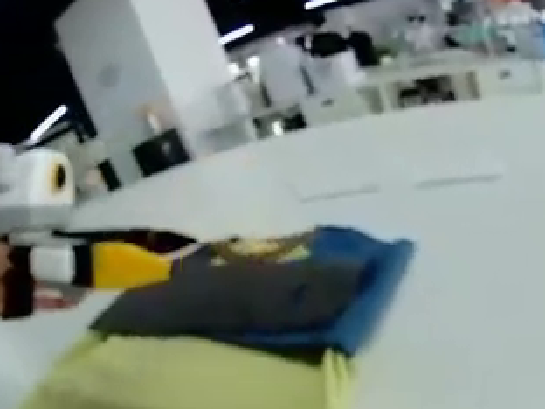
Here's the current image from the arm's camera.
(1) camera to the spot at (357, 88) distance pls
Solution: ~2378 mm
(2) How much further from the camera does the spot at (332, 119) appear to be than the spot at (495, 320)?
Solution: ~2267 mm
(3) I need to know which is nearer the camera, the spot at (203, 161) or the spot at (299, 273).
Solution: the spot at (299, 273)
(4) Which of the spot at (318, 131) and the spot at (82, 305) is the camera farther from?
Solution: the spot at (318, 131)
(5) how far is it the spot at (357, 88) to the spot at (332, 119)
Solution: ~282 mm
